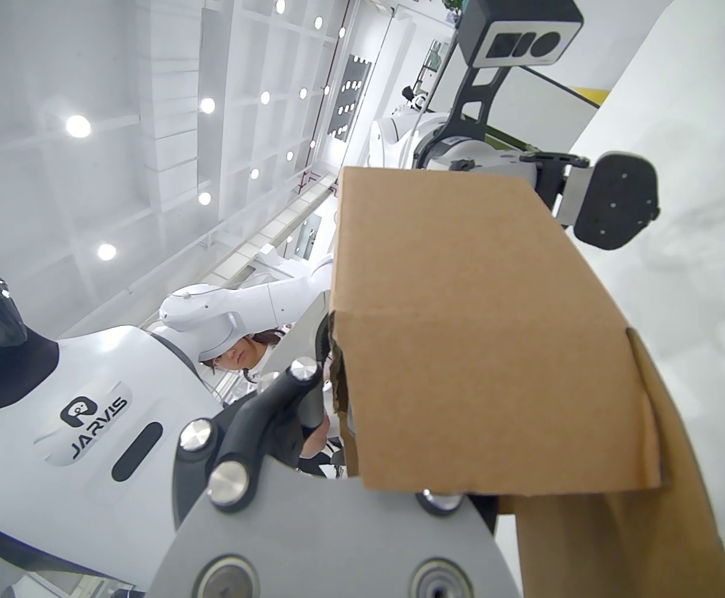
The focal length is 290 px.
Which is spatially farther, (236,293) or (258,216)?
(258,216)

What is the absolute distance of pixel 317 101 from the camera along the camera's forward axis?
578.9 centimetres

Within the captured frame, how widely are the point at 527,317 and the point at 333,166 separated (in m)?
7.10

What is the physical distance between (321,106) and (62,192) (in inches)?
197.71

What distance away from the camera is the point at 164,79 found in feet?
11.00

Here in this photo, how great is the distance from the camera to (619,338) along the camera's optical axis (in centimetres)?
7.3

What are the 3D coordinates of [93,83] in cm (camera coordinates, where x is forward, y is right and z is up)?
(266.8, -305.0, 243.7)

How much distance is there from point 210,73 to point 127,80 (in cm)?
126.4

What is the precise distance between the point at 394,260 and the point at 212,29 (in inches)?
220.64

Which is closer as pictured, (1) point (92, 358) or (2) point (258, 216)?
(1) point (92, 358)

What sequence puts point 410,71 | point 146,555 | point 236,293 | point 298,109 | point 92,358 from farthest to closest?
point 298,109, point 410,71, point 236,293, point 92,358, point 146,555

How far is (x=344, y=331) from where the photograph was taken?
0.228 ft

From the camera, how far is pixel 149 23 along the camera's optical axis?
2.81m

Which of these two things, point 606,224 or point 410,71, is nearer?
point 606,224

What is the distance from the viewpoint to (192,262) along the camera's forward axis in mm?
4937

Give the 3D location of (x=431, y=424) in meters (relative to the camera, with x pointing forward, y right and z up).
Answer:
(0.063, 0.015, -0.027)

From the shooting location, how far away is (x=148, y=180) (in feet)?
12.88

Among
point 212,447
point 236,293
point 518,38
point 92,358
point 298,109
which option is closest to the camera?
point 212,447

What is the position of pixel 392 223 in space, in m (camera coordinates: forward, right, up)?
(0.097, 0.011, 0.027)

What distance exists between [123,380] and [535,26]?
19.77 inches

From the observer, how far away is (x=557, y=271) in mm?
87

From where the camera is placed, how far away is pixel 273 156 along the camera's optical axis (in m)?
5.63

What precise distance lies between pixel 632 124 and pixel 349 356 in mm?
460
